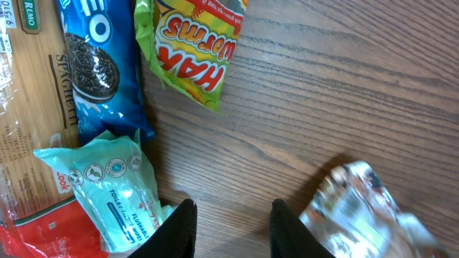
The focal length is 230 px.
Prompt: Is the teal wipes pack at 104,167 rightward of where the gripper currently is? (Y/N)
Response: N

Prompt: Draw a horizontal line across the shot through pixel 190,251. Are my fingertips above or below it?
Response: above

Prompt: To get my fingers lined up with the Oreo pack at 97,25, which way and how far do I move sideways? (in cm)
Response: 8.6 left

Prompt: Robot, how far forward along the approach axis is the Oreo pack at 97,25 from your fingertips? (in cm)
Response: 9.4

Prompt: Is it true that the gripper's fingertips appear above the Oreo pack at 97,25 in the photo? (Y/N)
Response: N

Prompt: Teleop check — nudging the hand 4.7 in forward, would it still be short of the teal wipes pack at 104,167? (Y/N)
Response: N

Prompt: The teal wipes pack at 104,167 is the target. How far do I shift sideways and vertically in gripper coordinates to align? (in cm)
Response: 9.2 left and 2.8 down

